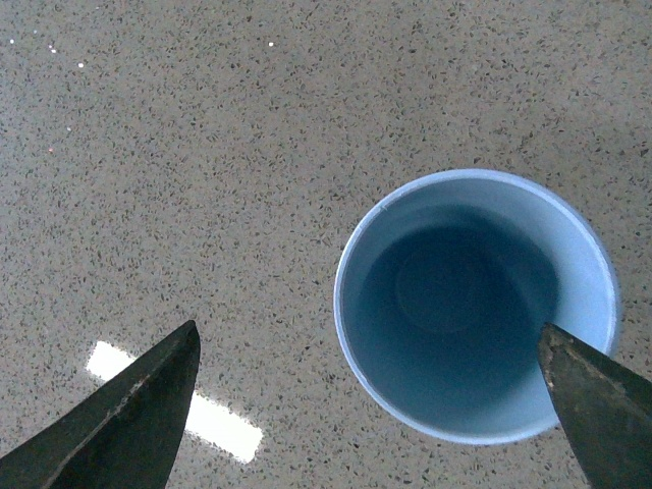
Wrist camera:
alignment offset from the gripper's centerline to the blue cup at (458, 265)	Right 2.4 inches, down 1.7 inches.
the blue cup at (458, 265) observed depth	8.3 inches.
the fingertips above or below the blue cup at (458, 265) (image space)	Below.
